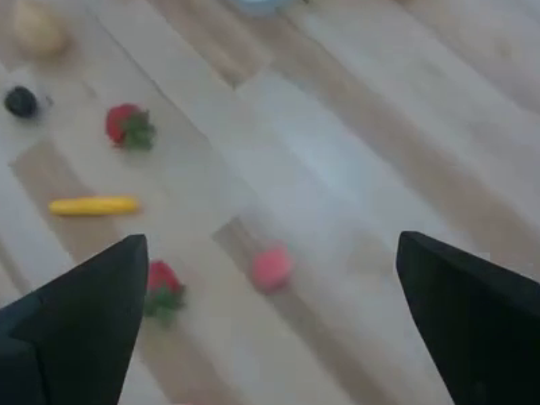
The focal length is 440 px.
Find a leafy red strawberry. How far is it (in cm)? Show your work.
Pixel: (130, 130)
Endpoints: (105, 126), (153, 126)
Span in pixels = 153 - 105 = 48 px
Physical span ~ 3.5 cm
Depth = focal length * physical span / span in pixels = 440 * 3.5 / 48 = 32.1 cm
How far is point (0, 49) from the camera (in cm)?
38.8
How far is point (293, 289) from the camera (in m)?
0.302
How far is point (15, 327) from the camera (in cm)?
6.2
